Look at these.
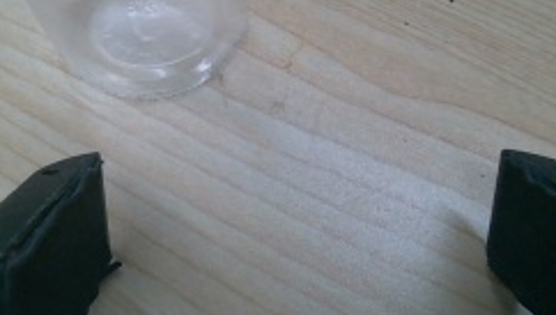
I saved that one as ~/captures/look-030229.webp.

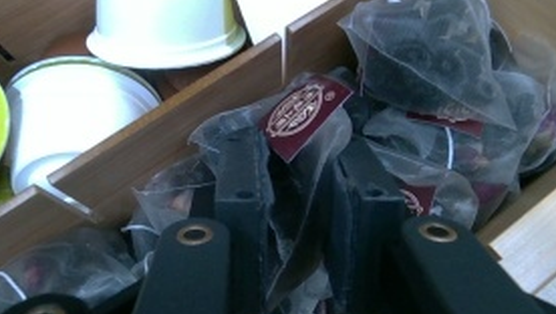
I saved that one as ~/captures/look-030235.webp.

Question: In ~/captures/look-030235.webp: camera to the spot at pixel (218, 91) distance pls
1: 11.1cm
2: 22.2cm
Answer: 1

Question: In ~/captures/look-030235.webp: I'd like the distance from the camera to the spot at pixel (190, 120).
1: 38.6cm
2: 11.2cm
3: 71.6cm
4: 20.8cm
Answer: 2

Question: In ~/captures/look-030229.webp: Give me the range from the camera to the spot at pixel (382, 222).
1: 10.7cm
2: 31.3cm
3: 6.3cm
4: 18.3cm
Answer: 1

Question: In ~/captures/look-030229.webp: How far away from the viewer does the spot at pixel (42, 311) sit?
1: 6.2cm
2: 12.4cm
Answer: 1

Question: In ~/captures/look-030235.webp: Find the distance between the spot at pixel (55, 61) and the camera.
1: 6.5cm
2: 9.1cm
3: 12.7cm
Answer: 3

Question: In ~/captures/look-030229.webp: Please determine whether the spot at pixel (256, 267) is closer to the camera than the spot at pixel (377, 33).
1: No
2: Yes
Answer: 2

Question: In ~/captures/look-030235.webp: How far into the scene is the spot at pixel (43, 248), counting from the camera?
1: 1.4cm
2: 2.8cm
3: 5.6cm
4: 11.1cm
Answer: 4

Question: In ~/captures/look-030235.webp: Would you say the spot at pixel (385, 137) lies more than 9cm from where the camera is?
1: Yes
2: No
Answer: 1

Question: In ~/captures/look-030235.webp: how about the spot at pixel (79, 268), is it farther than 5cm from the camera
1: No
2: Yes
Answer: 2

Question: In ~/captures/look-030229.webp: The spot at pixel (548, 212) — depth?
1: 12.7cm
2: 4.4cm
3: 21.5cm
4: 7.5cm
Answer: 4

